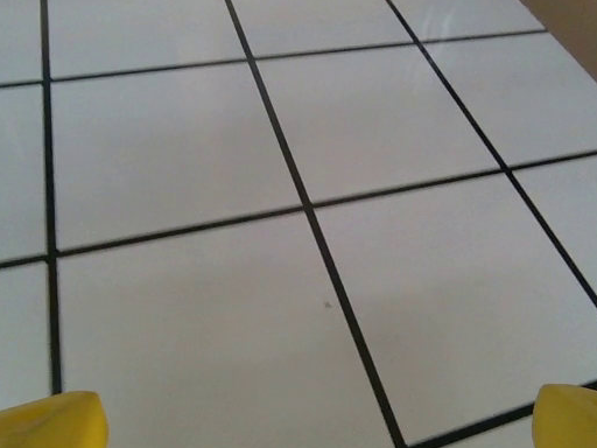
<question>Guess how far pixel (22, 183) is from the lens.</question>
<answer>It's roughly 18.9 centimeters from the lens.</answer>
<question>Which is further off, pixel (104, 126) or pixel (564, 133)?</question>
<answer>Pixel (564, 133) is farther.</answer>
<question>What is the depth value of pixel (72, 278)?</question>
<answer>Maybe 16.8 centimeters.</answer>
